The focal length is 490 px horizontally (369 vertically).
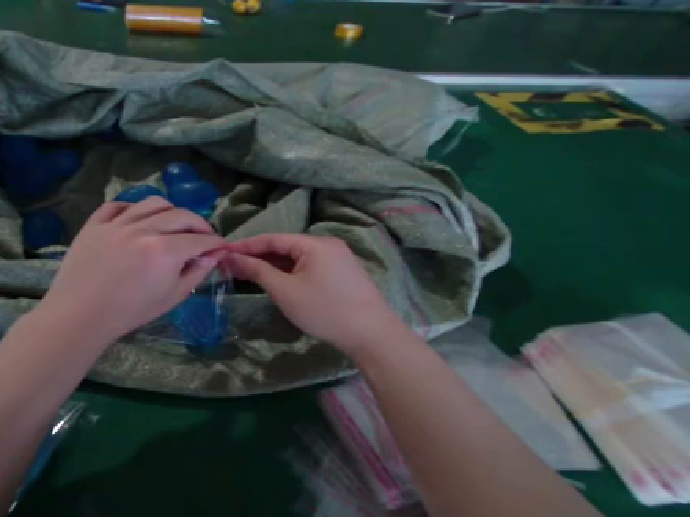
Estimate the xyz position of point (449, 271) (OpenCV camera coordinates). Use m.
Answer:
(0.085, 0.017, 0.477)

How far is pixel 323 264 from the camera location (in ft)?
1.045

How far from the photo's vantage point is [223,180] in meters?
0.603

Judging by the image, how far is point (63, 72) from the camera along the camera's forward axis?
1.739 ft

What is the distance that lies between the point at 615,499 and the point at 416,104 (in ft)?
1.895

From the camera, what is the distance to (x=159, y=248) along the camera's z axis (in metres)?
0.252

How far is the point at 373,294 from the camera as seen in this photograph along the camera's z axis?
0.322m

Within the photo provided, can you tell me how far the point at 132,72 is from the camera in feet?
1.860

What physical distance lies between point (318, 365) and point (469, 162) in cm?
52.6

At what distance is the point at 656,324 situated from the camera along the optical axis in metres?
0.498

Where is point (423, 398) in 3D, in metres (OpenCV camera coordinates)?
(0.040, 0.103, 0.286)

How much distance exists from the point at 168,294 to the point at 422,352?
0.501 ft

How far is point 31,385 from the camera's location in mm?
217

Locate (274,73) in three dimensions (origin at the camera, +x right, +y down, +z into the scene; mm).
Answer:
(-108, -359, 747)

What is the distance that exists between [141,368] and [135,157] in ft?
1.310

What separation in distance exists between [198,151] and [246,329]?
35.6 centimetres

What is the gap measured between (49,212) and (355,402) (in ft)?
1.213

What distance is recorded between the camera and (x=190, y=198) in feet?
1.751
